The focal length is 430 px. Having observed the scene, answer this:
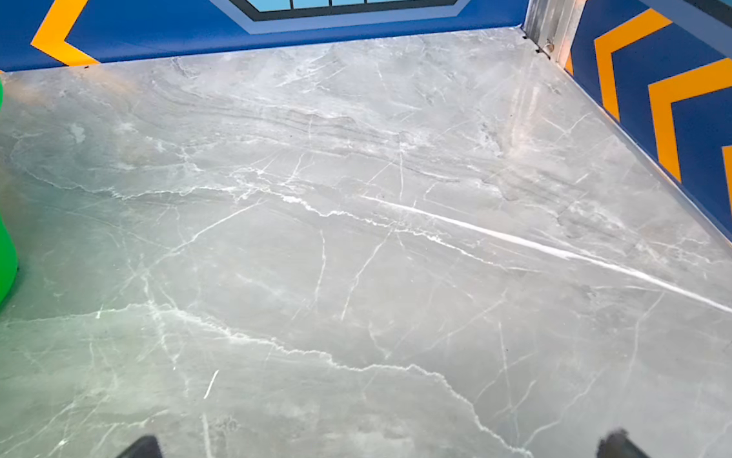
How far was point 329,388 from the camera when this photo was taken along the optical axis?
192 mm

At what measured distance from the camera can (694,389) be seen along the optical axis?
18.9 centimetres

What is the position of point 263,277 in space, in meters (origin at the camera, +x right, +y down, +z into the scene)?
(-0.053, 0.023, 0.230)

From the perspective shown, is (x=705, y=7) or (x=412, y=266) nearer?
(x=412, y=266)

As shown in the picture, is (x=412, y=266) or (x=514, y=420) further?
(x=412, y=266)

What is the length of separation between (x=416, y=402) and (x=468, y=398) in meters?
0.023

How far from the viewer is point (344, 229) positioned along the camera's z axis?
0.251 m

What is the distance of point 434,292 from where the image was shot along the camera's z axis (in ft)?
0.730

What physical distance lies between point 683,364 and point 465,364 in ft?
0.329

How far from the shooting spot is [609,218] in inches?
10.04

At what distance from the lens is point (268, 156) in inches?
11.57

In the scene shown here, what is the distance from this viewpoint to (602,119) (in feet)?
1.057

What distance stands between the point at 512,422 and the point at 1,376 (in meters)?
0.222

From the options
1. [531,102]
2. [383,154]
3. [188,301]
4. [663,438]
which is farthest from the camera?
[531,102]

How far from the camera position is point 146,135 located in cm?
31.0

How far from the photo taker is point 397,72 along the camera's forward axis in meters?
0.367

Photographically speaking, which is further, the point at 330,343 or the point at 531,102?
the point at 531,102

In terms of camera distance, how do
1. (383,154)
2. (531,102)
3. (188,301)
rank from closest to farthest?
(188,301)
(383,154)
(531,102)

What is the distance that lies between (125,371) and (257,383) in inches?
2.33

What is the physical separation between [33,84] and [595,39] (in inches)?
19.71

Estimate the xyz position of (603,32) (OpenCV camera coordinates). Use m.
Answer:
(0.227, -0.176, 0.399)

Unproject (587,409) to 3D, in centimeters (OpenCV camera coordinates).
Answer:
(9.4, 7.1, 18.4)
